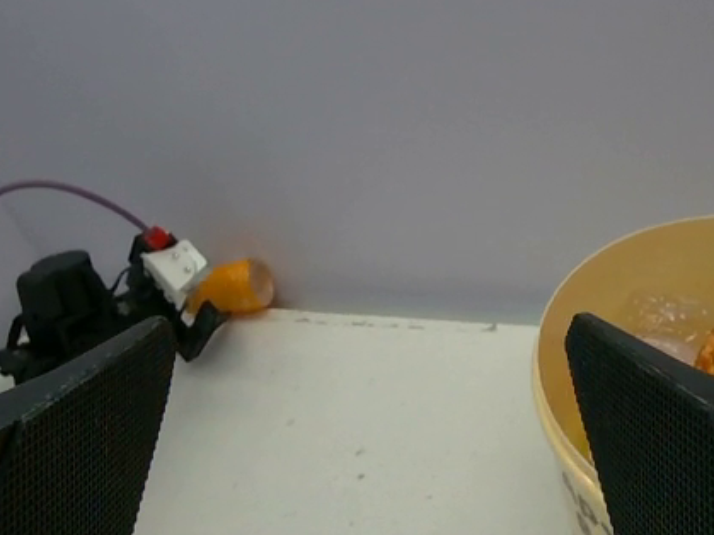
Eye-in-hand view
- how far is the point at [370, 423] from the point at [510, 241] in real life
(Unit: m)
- Roughly 0.236 meters.
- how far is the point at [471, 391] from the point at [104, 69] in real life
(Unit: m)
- Roughly 0.524 meters.
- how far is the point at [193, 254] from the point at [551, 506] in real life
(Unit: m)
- Roughly 0.418 meters.
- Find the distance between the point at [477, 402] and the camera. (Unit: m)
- Around 0.670 meters.
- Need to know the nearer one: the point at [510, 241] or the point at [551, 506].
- Closer: the point at [551, 506]
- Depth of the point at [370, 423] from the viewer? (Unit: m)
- Close to 0.685 meters.
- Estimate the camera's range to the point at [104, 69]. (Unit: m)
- Close to 0.732 meters.
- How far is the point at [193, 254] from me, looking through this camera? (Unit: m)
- It's roughly 0.700 meters from the lens.
